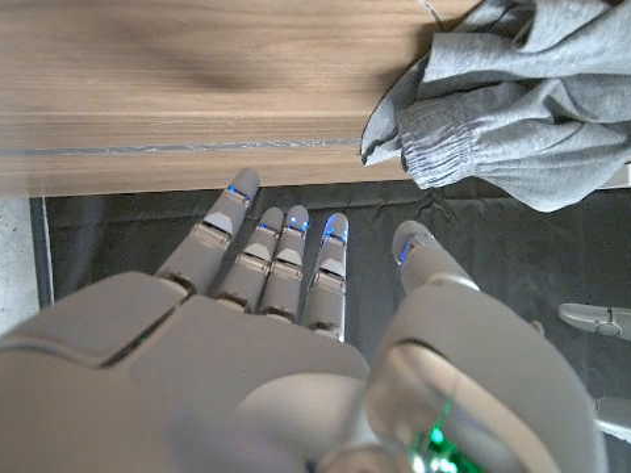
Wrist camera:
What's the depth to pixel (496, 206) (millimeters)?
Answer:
689
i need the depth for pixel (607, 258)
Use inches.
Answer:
29.1
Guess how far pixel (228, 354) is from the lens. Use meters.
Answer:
0.060
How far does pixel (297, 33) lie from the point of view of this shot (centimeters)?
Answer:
16.1
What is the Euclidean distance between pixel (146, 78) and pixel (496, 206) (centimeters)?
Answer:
72.6
